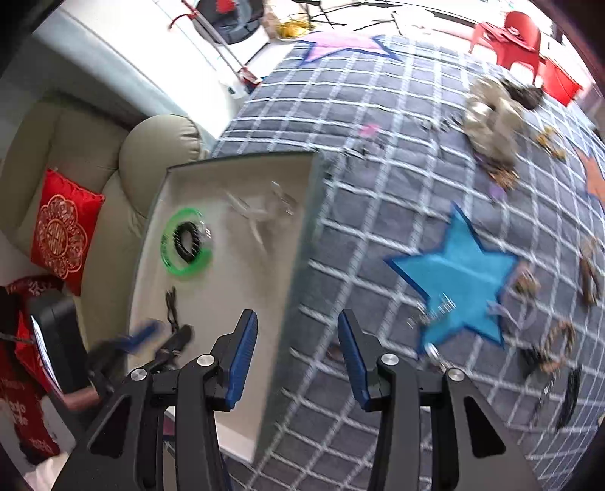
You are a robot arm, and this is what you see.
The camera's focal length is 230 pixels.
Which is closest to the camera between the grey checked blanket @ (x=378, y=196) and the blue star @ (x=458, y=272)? blue star
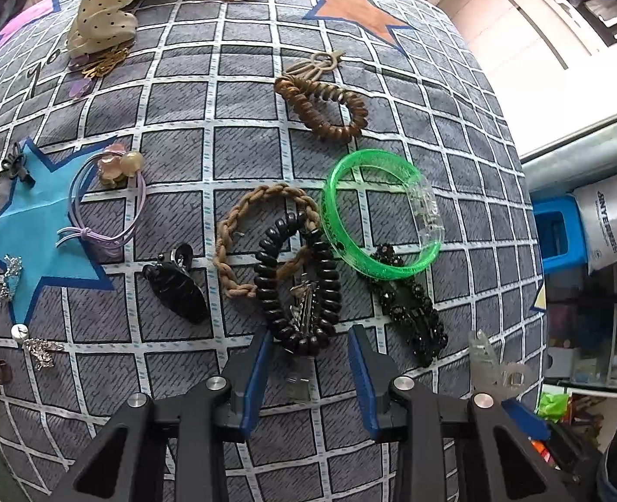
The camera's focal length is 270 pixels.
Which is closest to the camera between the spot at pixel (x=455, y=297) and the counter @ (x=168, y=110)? counter @ (x=168, y=110)
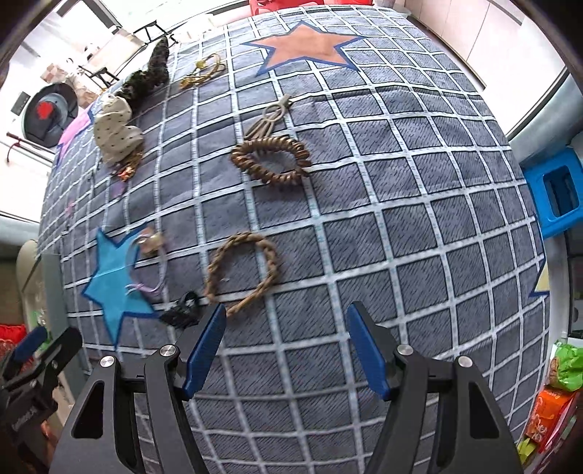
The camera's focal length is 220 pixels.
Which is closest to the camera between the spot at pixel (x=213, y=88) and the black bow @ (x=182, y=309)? black bow @ (x=182, y=309)
